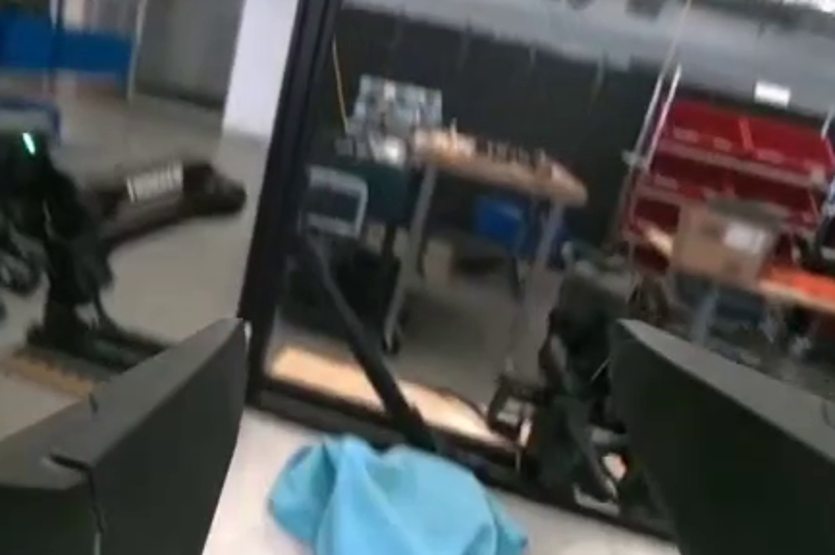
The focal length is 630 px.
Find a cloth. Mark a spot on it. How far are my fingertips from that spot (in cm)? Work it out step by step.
Where the fingertips would meet: at (427, 342), depth ≈ 10.9 cm
Cloth: at (394, 515), depth ≈ 51.8 cm
Forward = object depth - fingertip depth = 51.8 - 10.9 = 40.9 cm
Right of the fingertips ≈ 1.2 cm
Down from the fingertips ≈ 21.4 cm
Distance = sqrt(forward^2 + right^2 + down^2) = sqrt(40.9^2 + 1.2^2 + 21.4^2) = 46.2 cm
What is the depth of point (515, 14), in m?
3.64
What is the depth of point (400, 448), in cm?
70.7
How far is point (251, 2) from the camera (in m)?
3.57
